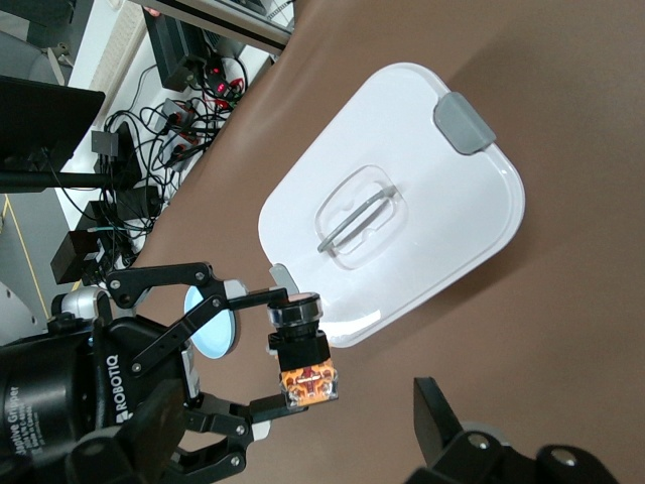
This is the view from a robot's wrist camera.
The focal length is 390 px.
When the point at x=151, y=107 and the point at x=289, y=277 are compared by camera distance, the farther is the point at x=151, y=107.
The scene depth at the orange switch @ x=307, y=366 is 10 in.
The depth of the point at x=69, y=403 is 8 in.
The Euclidean distance from the orange switch @ x=307, y=366 to the point at x=212, y=38 measures 31 in.
The additional distance from the camera to the point at x=220, y=334, beyond the point at x=448, y=425, is 30 in.
Judging by eye, the point at x=212, y=38 is 32 in from the camera.
The point at x=150, y=456 is at a depth of 5 in.
The distance separating the point at x=69, y=403 and the point at x=150, y=456 is roughly 5 in.
